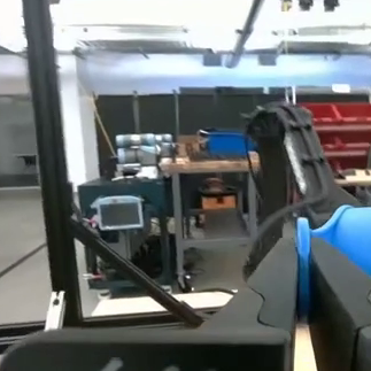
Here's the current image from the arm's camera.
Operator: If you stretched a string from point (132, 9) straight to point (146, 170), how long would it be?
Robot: About 220.8 cm apart.
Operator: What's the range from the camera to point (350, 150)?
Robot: Roughly 395.2 cm from the viewpoint.
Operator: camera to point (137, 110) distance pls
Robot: I'd say 462.0 cm.
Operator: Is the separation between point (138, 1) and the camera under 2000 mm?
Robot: no
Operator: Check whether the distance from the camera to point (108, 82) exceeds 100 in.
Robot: yes
